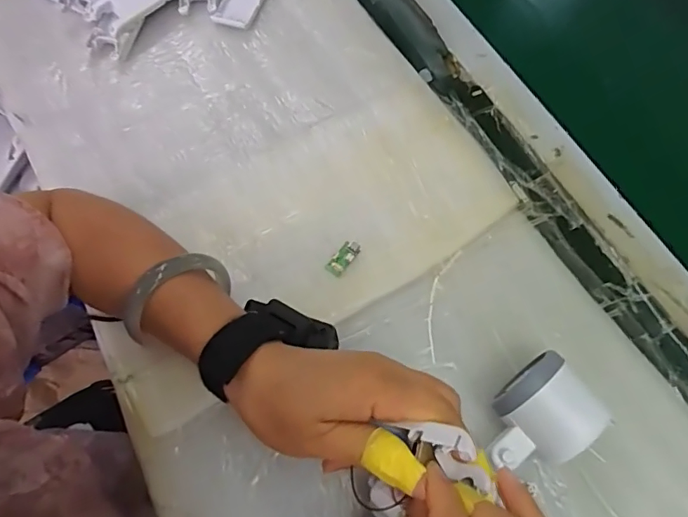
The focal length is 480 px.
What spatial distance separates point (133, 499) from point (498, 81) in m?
0.499

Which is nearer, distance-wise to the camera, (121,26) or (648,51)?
(121,26)

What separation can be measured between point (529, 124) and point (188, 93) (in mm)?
328

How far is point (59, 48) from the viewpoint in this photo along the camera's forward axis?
0.487 metres

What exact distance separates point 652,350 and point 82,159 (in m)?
0.505

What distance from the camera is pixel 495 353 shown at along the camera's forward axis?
372 mm

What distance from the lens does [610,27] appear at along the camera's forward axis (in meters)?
0.562

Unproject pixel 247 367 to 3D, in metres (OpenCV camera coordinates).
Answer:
(-0.052, 0.059, 0.259)

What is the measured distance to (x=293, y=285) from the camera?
38.3 cm

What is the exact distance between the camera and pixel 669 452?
0.340 metres

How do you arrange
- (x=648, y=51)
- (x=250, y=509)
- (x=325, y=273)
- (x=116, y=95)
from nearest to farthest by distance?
1. (x=250, y=509)
2. (x=325, y=273)
3. (x=116, y=95)
4. (x=648, y=51)

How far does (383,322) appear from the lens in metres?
0.378

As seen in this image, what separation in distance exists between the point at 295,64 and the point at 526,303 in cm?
31.2

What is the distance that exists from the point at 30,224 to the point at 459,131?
344 mm

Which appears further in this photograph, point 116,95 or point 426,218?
point 116,95

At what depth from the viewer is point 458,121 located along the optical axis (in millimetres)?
448

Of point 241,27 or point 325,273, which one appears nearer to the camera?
point 325,273

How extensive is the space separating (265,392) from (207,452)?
125mm

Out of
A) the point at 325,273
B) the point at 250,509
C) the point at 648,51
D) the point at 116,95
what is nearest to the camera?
the point at 250,509

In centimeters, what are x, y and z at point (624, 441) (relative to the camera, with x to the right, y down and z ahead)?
(20.1, 13.1, 34.3)

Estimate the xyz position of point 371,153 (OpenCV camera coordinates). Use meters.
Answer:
(0.025, -0.093, 0.424)

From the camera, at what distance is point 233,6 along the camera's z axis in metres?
0.499

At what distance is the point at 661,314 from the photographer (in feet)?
1.248
